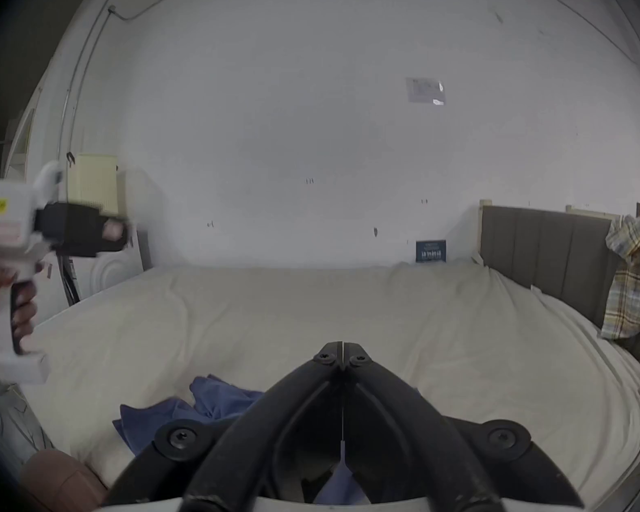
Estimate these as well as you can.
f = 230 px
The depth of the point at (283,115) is one hundred eleven centimetres.
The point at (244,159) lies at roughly one hundred twenty centimetres from the camera.
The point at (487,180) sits one hundred two centimetres from the camera.
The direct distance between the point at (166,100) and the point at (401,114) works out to one hundred sixty-one centimetres.
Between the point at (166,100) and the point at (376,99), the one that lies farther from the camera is the point at (166,100).
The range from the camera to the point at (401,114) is one hundred two centimetres.
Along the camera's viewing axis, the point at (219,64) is one hundred seven centimetres out.
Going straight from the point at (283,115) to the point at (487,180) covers one hundred twenty-one centimetres.
